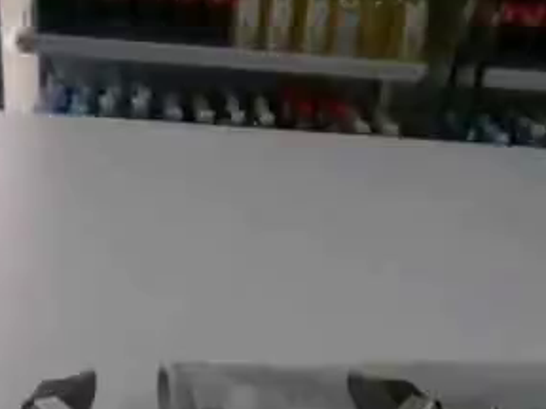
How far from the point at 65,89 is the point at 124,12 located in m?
0.29

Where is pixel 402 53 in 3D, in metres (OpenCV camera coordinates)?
(0.278, -0.330, 1.441)

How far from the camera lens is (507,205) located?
1.857ft

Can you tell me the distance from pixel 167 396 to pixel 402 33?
1271mm

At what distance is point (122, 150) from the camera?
571mm

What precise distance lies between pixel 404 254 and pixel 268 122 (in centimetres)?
101.8

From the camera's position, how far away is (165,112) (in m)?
1.42

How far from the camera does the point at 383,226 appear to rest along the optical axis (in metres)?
0.49

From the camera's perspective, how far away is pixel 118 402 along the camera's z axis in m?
0.28

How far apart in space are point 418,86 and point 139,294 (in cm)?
125.8

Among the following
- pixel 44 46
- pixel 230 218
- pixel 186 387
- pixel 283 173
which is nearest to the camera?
pixel 186 387

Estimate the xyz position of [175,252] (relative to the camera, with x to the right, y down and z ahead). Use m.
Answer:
(-0.066, 0.032, 0.414)

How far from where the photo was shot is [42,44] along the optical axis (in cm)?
129.2

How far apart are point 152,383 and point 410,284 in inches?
7.59

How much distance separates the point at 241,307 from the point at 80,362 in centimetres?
10.3

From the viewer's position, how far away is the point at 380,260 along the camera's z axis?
1.448ft

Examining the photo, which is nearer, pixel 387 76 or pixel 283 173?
pixel 283 173

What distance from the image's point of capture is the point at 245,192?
52.0 centimetres

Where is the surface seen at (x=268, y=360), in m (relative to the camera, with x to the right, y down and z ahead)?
(-0.003, 0.081, 0.324)

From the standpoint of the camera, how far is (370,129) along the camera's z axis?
154.5 centimetres

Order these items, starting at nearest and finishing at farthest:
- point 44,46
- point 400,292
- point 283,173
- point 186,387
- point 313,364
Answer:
point 186,387, point 313,364, point 400,292, point 283,173, point 44,46

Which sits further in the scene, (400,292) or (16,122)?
(16,122)

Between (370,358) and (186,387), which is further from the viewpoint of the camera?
(370,358)
